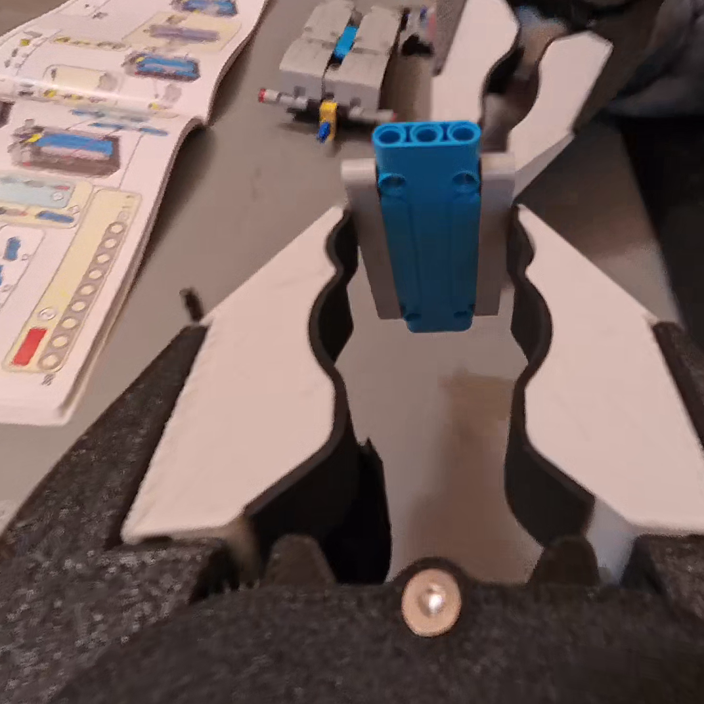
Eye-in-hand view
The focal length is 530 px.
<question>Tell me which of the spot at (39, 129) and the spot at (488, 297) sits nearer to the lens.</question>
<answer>The spot at (488, 297).</answer>
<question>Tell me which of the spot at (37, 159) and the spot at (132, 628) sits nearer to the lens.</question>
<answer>The spot at (132, 628).</answer>
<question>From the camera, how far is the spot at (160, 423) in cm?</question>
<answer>8.3 cm.</answer>
